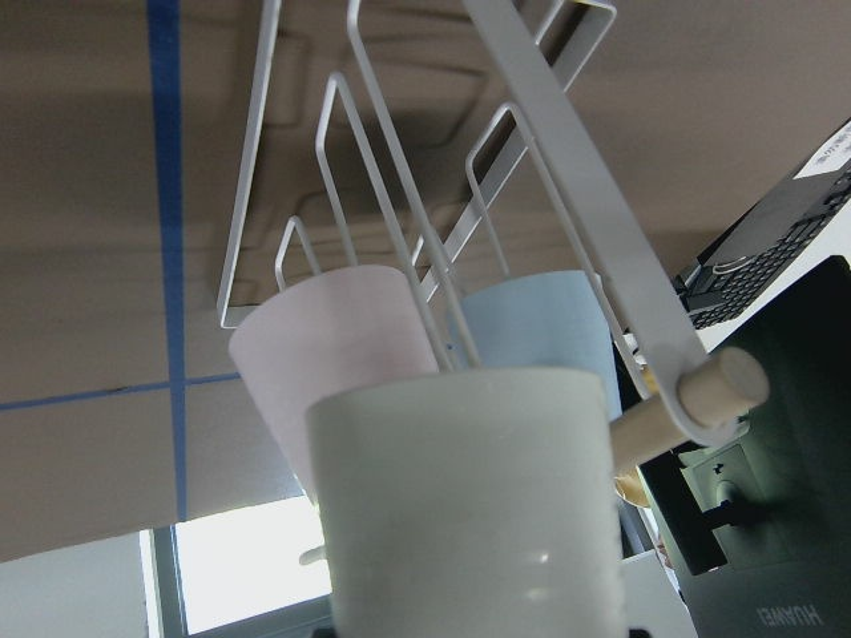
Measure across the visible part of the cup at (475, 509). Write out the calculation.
Actual size ≈ 5.6 cm
Opposite edges: (323, 523), (613, 497)
Size in pixels = sqrt((613 - 323)^2 + (523 - 497)^2) = 291 px
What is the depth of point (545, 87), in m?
0.188
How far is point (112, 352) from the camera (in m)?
0.371
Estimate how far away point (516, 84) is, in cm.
18.4
